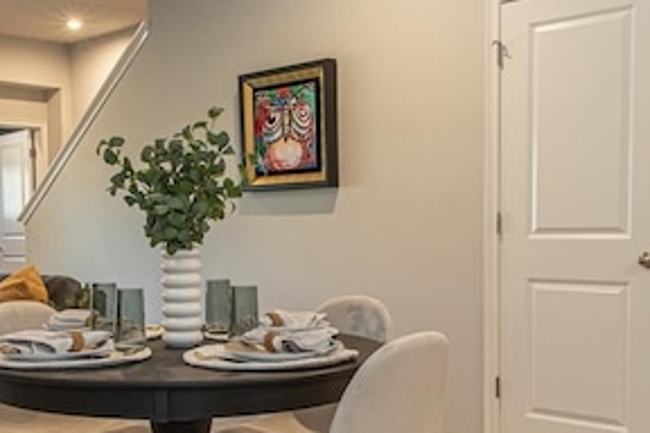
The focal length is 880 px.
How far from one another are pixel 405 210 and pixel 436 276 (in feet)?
1.12

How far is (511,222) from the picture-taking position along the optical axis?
3.89 meters

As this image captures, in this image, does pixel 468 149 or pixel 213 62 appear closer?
pixel 468 149

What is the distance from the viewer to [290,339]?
6.83ft

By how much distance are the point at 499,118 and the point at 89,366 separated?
2430 mm

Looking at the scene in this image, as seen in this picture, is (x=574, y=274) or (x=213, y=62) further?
(x=213, y=62)

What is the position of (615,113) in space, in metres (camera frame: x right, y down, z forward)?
(1.10, -0.38, 3.63)

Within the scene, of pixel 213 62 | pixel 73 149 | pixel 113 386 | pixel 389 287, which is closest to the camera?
pixel 113 386

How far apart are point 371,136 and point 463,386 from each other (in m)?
1.25

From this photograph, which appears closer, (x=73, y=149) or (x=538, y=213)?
(x=538, y=213)

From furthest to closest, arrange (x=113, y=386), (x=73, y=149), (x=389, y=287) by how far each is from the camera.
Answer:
(x=73, y=149) → (x=389, y=287) → (x=113, y=386)

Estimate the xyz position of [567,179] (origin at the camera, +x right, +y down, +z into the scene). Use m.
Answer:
(0.96, -0.14, 3.74)

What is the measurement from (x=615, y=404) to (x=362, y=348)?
1652mm

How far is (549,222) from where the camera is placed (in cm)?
380

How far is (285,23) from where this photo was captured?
468 cm

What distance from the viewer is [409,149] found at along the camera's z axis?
4199mm

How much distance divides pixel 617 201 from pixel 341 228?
133cm

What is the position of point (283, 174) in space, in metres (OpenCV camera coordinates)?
(-0.22, -0.21, 4.64)

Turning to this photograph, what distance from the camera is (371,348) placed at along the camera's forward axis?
94.7 inches

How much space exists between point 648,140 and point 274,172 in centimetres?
186

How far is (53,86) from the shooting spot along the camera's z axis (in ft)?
25.5

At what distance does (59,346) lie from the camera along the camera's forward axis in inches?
80.1

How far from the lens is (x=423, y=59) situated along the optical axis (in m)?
4.16
